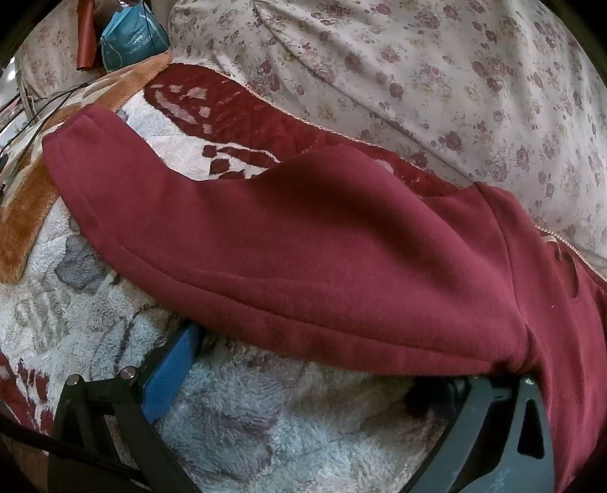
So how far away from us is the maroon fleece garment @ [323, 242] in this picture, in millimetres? Estimated at 108 millimetres.
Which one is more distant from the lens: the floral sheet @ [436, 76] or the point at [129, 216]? I'd go with the floral sheet @ [436, 76].
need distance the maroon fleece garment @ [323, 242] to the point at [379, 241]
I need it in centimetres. About 2.6 centimetres apart.
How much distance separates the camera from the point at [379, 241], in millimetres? It's 102 millimetres away.
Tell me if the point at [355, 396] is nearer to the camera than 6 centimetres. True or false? false
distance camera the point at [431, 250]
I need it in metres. 0.089 metres from the camera.
